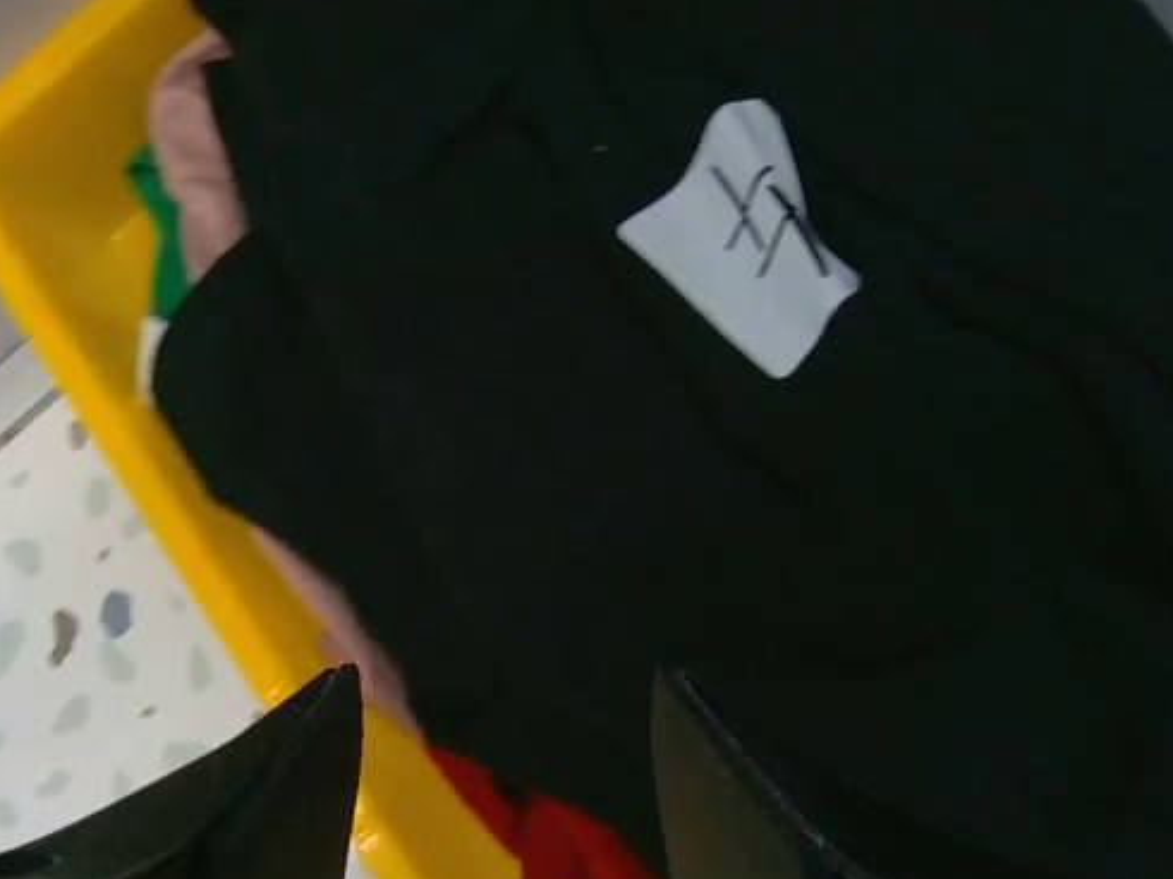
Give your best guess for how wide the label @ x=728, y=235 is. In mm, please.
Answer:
44 mm.
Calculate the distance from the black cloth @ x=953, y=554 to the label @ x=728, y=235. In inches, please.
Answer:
3.2 in.
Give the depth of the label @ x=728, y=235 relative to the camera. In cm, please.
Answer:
20.0 cm.
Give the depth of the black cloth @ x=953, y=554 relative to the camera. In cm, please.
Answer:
19.3 cm.
